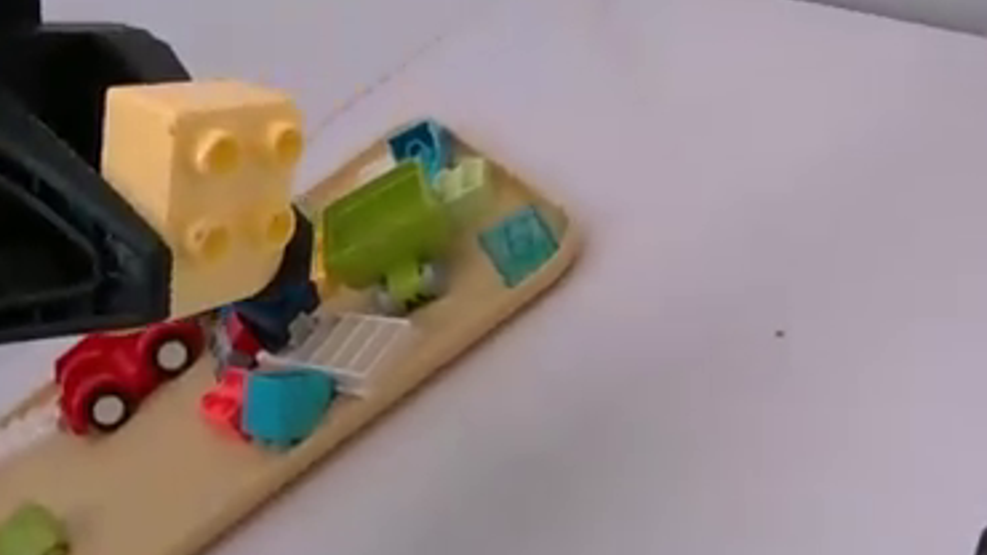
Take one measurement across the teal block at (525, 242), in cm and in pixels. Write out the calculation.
Actual size ~ 3.4 cm
Edge pixels: (491, 263), (548, 229)
Size in pixels = sqrt((548 - 491)**2 + (263 - 229)**2) = 66 px
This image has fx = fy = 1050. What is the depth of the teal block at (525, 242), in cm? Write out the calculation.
Distance from the camera = focal length * actual size / size in pixels = 1050 * 3.4 / 66 = 54.1 cm
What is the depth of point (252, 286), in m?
0.204
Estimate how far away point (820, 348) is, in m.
0.389
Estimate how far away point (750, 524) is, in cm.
34.4
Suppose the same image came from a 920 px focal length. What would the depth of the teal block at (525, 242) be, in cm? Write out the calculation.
Distance from the camera = focal length * actual size / size in pixels = 920 * 3.4 / 66 = 47.4 cm
